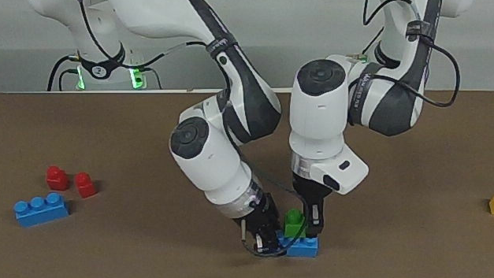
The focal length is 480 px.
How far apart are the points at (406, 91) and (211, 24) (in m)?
0.319
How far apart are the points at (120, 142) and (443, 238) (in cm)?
74.9
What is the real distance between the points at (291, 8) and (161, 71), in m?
0.579
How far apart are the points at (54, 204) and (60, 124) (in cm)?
26.3
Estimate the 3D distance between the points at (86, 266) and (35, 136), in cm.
38.2
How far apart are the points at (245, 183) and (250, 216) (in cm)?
7.8
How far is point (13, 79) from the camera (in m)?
1.990
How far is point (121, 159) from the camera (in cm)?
110.8
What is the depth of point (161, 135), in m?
1.155
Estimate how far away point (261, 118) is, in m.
0.776
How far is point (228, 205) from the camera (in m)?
0.801
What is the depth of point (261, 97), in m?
0.773
